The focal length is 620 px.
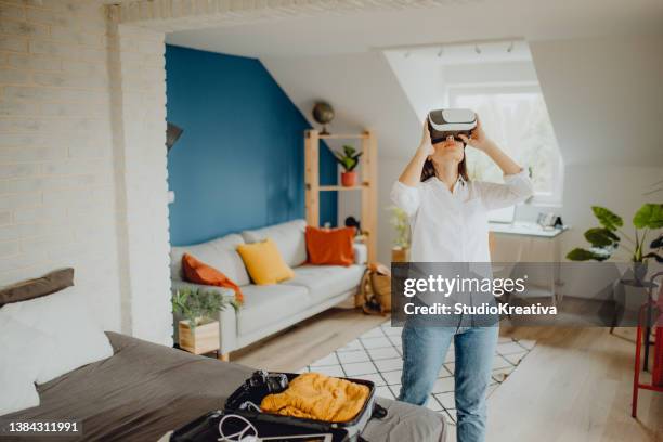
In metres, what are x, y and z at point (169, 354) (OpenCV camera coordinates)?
(-0.74, 0.61, 2.79)

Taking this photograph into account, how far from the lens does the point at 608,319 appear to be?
5195 mm

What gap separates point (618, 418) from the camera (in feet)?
10.9

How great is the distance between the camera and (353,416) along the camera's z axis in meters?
1.98

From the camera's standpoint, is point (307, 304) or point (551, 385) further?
point (307, 304)

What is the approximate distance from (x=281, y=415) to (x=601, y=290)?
14.9ft

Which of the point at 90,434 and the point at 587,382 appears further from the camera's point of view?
the point at 587,382

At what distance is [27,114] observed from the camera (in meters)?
2.82

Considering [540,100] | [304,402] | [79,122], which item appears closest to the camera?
[304,402]

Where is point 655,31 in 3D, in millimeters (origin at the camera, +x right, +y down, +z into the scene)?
(2053, -1196, 3895)

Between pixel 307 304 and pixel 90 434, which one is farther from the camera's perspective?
pixel 307 304

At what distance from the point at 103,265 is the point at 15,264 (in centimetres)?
48

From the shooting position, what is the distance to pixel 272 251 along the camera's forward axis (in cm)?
496

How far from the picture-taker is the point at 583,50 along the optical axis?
4.28 m

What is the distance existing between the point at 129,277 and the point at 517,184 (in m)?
2.08

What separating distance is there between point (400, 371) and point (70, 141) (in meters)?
2.40

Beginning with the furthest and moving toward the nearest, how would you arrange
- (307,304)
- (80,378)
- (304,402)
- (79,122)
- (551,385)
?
(307,304), (551,385), (79,122), (80,378), (304,402)

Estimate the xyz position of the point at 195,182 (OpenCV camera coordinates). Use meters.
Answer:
(-1.12, -0.32, 5.08)

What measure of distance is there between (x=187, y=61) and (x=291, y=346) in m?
2.38

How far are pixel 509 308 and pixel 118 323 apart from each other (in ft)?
10.9

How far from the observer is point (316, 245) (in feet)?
18.1

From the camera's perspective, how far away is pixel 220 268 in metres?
4.59

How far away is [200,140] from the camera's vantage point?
5102mm
